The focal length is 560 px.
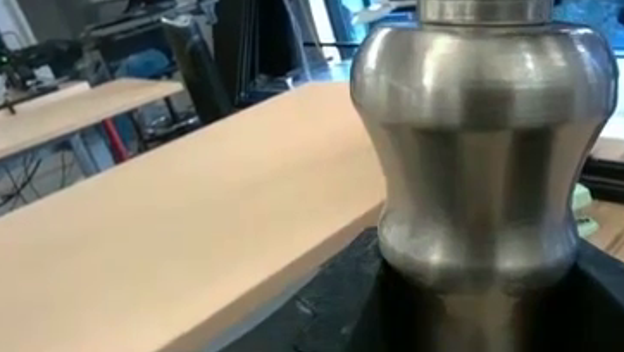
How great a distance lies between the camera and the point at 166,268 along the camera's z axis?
2.454ft

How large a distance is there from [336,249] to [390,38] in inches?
24.38

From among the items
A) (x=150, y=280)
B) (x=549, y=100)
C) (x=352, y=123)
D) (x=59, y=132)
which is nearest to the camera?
(x=549, y=100)

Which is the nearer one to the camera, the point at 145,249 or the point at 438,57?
the point at 438,57

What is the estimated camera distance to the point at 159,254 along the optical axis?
79.4 cm

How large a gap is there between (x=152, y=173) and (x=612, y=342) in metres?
1.156

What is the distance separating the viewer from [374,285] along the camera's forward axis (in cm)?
8.2

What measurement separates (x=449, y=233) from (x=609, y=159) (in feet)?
2.595

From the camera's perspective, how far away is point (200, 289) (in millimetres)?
668

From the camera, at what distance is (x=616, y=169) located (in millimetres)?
723

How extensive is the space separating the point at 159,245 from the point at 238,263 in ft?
0.571

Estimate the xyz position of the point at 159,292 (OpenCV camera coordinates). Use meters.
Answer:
(-0.173, 0.135, 0.695)

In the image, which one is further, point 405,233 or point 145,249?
point 145,249

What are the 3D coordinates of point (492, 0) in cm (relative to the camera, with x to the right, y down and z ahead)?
(2.5, -2.4, 7.3)

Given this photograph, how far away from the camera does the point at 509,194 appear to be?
76 millimetres

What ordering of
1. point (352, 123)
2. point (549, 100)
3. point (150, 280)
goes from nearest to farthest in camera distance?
point (549, 100) < point (150, 280) < point (352, 123)

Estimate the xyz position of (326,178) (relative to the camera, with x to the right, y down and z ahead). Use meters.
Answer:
(0.025, 0.004, 0.850)

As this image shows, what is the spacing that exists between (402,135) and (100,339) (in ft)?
2.089

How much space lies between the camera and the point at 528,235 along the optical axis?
78 mm

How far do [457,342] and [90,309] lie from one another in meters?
0.704

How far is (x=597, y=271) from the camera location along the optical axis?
0.256 ft

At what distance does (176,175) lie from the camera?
110.6 centimetres

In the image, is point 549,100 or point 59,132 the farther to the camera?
point 59,132
